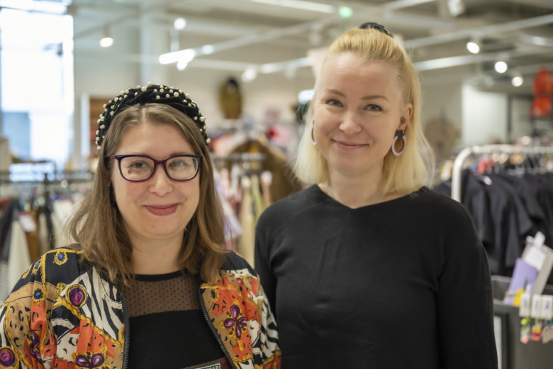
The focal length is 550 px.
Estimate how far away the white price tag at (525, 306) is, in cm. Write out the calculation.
Edges: (525, 292), (524, 317)
Physical span ≈ 10.6 cm
Span in the image = √((525 − 524)² + (317 − 292)²) = 25 px
Depth = focal length × physical span ÷ span in the image = 550 × 10.6 ÷ 25 = 233.2 cm
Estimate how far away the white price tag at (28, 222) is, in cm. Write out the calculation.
Edges: (22, 212), (30, 231)
Physical span ≈ 13.8 cm
Span in the image = √((30 − 22)² + (231 − 212)²) = 21 px
Depth = focal length × physical span ÷ span in the image = 550 × 13.8 ÷ 21 = 361.4 cm
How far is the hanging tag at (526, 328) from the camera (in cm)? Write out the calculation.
Edges: (525, 317), (524, 343)
Physical span ≈ 11.1 cm
Span in the image = √((525 − 524)² + (343 − 317)²) = 26 px
Depth = focal length × physical span ÷ span in the image = 550 × 11.1 ÷ 26 = 234.8 cm
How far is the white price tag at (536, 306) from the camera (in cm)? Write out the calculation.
Edges: (537, 294), (535, 318)
Physical span ≈ 10.0 cm
Span in the image = √((537 − 535)² + (318 − 294)²) = 24 px
Depth = focal length × physical span ÷ span in the image = 550 × 10.0 ÷ 24 = 229.2 cm
